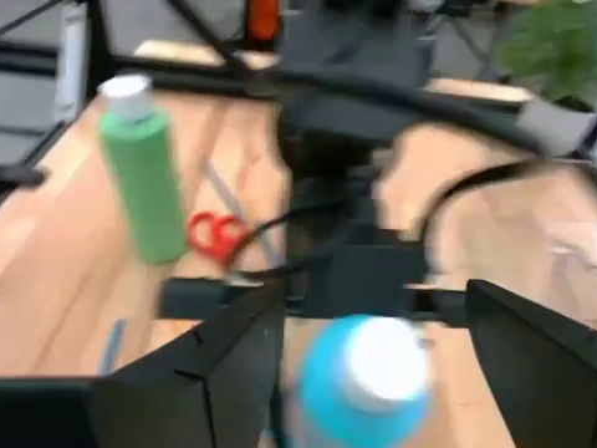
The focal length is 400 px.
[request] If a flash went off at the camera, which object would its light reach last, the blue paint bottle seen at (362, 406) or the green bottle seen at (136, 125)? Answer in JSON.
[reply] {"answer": "the green bottle"}
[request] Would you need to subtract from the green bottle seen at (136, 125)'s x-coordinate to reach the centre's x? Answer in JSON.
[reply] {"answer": "no"}
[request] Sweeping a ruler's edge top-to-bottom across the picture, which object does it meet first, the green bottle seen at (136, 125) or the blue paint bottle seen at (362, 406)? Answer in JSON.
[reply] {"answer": "the green bottle"}
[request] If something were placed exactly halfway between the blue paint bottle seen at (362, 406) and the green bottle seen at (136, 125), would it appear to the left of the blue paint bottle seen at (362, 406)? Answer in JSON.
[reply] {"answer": "yes"}
